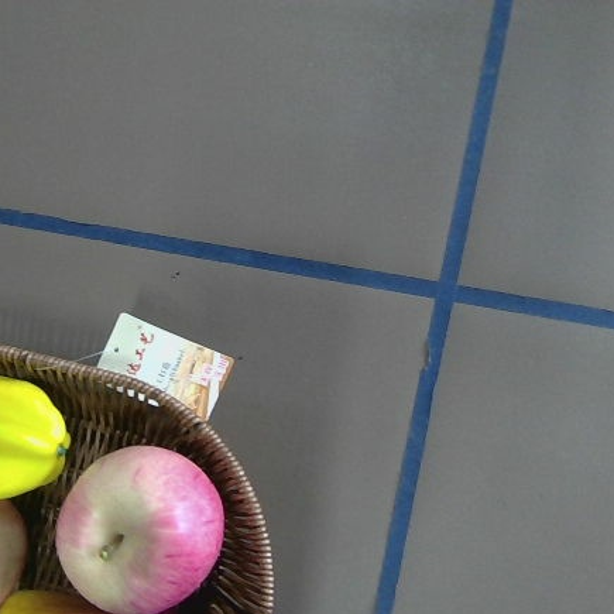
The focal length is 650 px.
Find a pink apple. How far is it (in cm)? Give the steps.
Position in the image: (141, 521)
Edges: (92, 603), (187, 461)
Apparent size = √((187 - 92)² + (603 - 461)²) = 171 px
True size ≈ 8.0 cm
Depth = focal length · true size / apparent size = 650 · 8.0 / 171 = 30.4 cm
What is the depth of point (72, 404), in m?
0.381
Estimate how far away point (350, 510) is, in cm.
37.4
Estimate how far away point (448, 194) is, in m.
0.375
